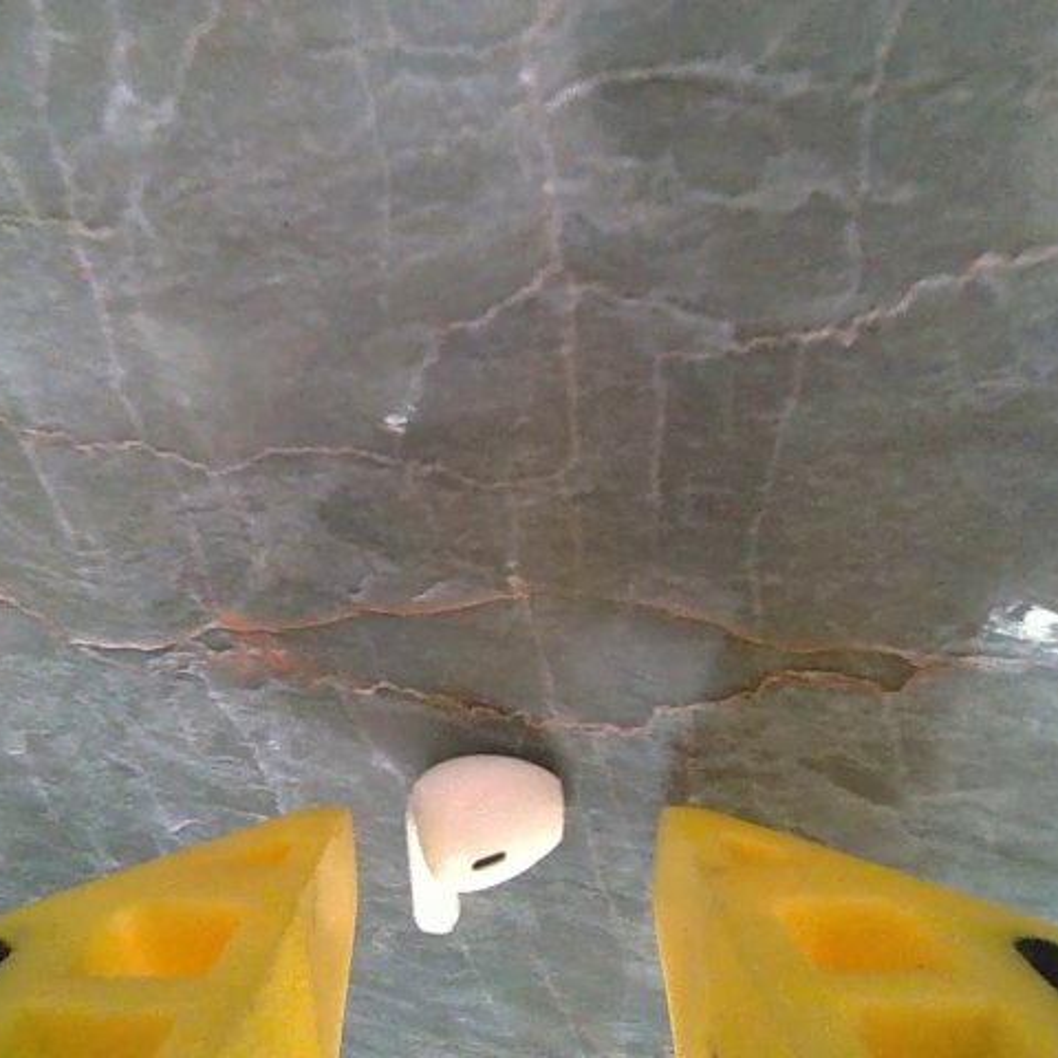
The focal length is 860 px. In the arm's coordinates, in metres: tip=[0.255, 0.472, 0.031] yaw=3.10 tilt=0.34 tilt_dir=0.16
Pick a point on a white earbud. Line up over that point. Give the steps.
White earbud: pixel (481, 814)
Spot straight below the gripper: (506, 845)
Offset right in the picture ≈ -0.002 m
Offset up in the picture ≈ 0.004 m
Picture right, in the arm's axes = (cos(yaw), sin(yaw)) = (cos(3.10), sin(3.10)) = (-0.999, 0.042)
Picture up, in the arm's axes = (-sin(yaw), cos(yaw)) = (-0.042, -0.999)
Move = offset right * picture right + offset up * picture up = -0.002 * (-0.999, 0.042) + 0.004 * (-0.042, -0.999) = (0.002, -0.004) m
New position = tip + move = (0.255, 0.472) + (0.002, -0.004) = (0.257, 0.468) m
Distance to move = sqrt(0.002^2 + (-0.004)^2) = 0.004 m
Lined up before the move (within 0.02 m)? 0.004 < 0.02, so yes
